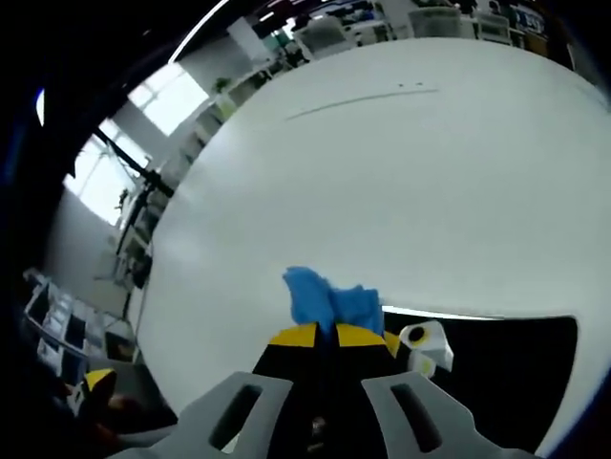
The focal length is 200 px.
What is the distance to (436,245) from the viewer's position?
13.1cm

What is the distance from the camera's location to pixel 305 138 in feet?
0.937

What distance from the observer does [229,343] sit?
0.561ft

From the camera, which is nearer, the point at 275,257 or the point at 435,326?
the point at 435,326

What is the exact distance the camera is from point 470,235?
12.0 cm

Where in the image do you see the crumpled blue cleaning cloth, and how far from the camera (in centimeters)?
(325,298), 11.4 centimeters

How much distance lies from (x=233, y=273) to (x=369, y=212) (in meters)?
0.162

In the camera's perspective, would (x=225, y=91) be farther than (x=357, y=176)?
Yes

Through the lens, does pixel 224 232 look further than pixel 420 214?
Yes

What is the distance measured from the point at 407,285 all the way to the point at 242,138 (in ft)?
1.609

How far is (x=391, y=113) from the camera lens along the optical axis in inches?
9.01

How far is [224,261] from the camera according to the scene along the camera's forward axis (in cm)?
23.3

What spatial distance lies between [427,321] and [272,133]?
0.394 m

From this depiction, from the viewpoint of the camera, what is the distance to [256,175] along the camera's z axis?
0.299m

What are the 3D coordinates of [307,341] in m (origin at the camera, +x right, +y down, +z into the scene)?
(-0.004, 0.049, 0.083)

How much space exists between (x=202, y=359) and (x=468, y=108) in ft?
1.518

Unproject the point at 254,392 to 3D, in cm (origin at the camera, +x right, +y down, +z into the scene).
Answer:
(-2.2, 5.6, 5.3)

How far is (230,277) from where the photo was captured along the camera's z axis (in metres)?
0.214
